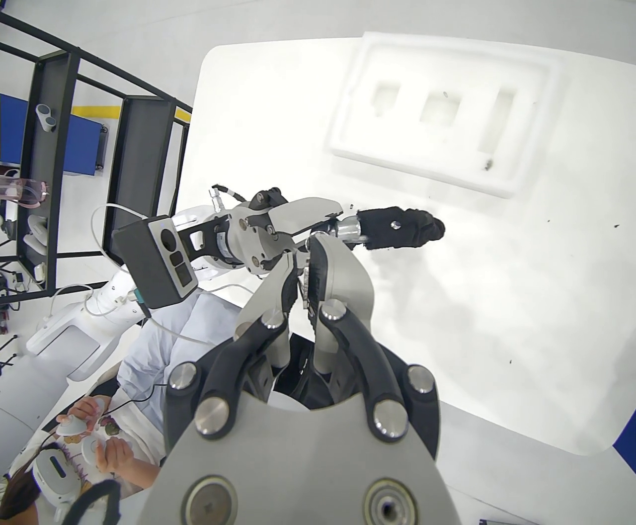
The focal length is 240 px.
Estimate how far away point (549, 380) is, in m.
0.339
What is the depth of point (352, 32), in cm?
108.9
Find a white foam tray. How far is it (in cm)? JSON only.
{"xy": [446, 65], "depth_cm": 34.9}
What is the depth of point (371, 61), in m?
0.394
